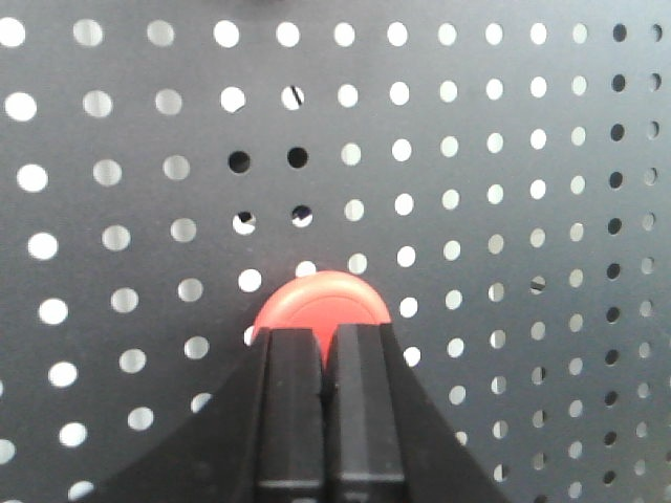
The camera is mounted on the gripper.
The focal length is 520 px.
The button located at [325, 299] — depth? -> 128 mm.
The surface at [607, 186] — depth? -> 176 mm.
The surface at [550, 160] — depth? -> 166 mm.
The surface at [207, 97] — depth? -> 135 mm.
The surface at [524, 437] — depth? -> 188 mm.
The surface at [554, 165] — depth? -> 167 mm.
